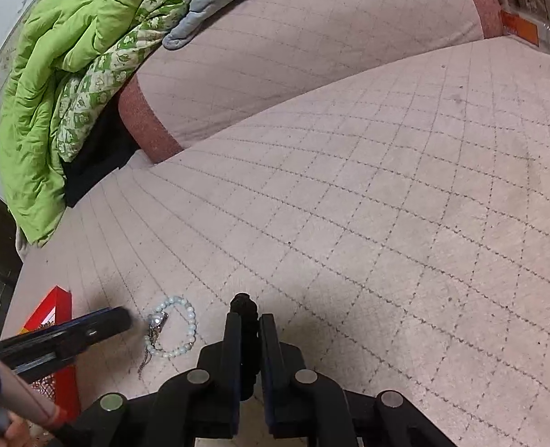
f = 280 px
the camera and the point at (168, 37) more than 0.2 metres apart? Yes.
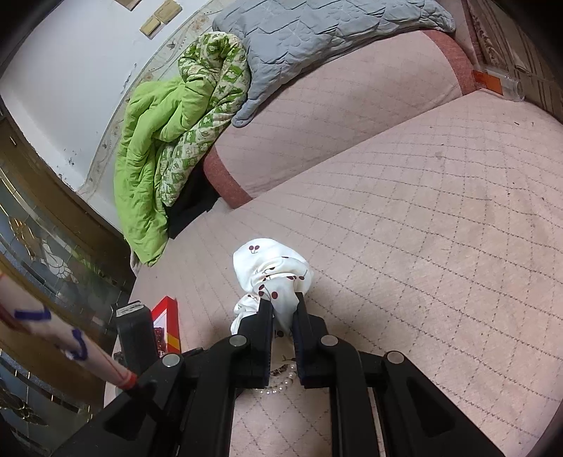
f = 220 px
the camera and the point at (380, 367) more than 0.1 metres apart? No.
